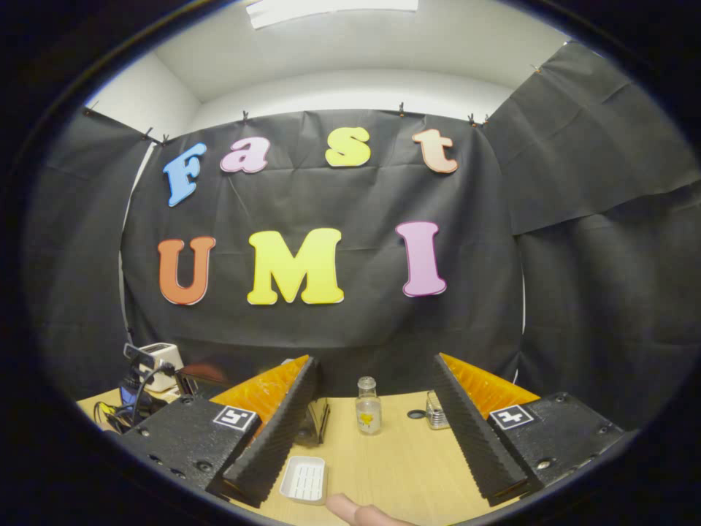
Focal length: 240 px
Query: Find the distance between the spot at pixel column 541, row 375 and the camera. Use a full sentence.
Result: The spot at pixel column 541, row 375 has a depth from the camera of 570 mm.
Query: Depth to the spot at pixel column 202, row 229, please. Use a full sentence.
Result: Relative to the camera, the spot at pixel column 202, row 229 sits at a depth of 822 mm.
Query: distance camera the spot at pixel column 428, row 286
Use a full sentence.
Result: The range from the camera to the spot at pixel column 428, row 286 is 799 mm.
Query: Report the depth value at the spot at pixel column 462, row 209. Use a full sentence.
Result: Looking through the camera, the spot at pixel column 462, row 209 is about 850 mm away.
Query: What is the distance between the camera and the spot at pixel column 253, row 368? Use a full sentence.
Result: The distance from the camera to the spot at pixel column 253, row 368 comes out to 737 mm.
